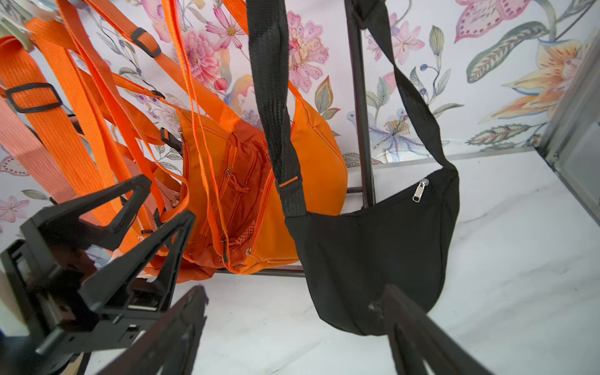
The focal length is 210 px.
The spot at pixel [206, 234] lies at roughly 0.403 m from the camera.
Of the two, the black bag at [373, 253] and the spot at pixel [134, 261], the farther is the black bag at [373, 253].
Comparing the spot at pixel [368, 23] with the spot at pixel [517, 274], the nearer to the camera is the spot at pixel [368, 23].
distance from the spot at pixel [277, 330] to the black bag at [373, 253] is roughly 0.215 m
